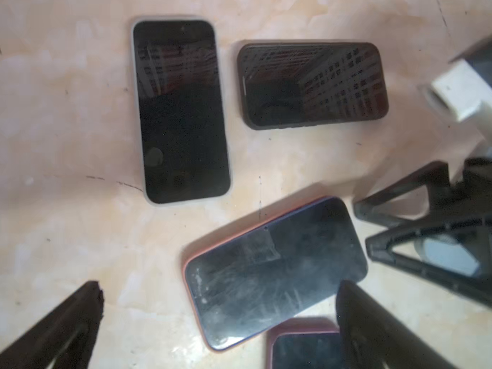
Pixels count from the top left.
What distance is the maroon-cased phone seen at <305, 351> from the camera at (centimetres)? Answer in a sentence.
In this image, the depth of the maroon-cased phone seen at <305, 351> is roughly 20.3 cm.
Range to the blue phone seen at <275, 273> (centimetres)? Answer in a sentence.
Relative to the camera, the blue phone seen at <275, 273> sits at a depth of 20.3 cm.
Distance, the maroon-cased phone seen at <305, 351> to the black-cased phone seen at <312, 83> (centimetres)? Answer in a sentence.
The estimated distance from the black-cased phone seen at <312, 83> to the maroon-cased phone seen at <305, 351> is 21.9 cm.
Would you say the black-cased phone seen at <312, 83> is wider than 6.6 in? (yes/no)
no
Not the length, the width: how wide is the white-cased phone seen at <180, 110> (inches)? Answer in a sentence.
The white-cased phone seen at <180, 110> is approximately 2.7 in in width.
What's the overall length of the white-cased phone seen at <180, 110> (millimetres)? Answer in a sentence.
The longest measurement of the white-cased phone seen at <180, 110> is around 146 mm.
